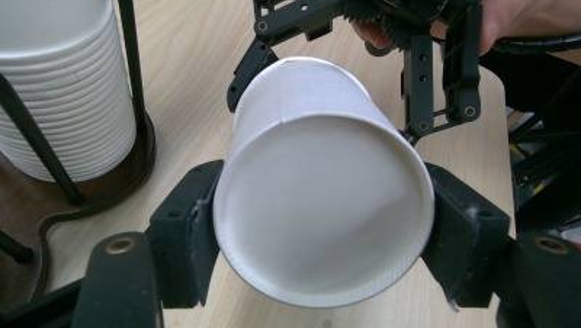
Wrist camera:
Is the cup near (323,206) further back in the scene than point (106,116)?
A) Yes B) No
B) No

